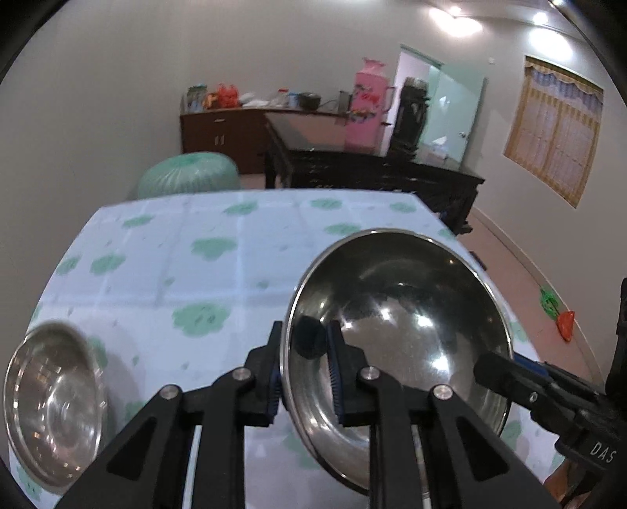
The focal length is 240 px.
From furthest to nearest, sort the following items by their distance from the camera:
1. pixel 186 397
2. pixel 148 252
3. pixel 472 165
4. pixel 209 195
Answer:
pixel 472 165 > pixel 209 195 > pixel 148 252 > pixel 186 397

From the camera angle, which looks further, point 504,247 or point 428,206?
point 504,247

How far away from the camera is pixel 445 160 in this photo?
944mm

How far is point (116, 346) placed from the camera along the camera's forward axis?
196 mm

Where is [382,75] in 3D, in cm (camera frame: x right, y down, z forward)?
(27.6, -69.7, 62.6)

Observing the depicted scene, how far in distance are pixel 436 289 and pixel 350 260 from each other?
0.201 ft

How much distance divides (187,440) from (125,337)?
0.746 feet

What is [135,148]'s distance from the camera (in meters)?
0.993

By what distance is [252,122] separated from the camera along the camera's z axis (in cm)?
208.2

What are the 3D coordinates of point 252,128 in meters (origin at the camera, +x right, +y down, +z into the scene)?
(-0.548, -1.440, 2.122)

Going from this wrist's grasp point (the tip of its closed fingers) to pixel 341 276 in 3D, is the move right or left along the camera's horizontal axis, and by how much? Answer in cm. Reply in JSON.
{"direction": "right", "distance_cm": 1.9}

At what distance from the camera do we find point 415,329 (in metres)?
0.135

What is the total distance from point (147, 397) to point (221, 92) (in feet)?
8.908

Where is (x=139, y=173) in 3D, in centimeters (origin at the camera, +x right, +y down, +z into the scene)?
(-100.2, -57.0, 109.9)

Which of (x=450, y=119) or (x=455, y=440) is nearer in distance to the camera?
(x=455, y=440)

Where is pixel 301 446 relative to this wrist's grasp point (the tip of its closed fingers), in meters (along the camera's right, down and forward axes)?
(-0.003, 0.118, 0.032)

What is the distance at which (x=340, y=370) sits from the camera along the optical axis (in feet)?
0.263

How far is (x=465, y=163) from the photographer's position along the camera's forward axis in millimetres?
2442

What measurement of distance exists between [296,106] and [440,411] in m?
2.851

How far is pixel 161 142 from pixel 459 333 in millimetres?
2048

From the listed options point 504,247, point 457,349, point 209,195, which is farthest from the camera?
point 504,247

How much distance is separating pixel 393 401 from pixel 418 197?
98.0 centimetres

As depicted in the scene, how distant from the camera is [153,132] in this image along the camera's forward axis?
1.229 meters

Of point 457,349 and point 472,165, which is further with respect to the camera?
point 472,165

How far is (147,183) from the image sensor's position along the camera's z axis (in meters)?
0.883

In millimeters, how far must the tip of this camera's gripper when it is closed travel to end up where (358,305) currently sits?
33

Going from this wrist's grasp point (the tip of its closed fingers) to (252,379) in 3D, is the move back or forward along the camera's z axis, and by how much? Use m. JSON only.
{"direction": "back", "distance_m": 0.057}
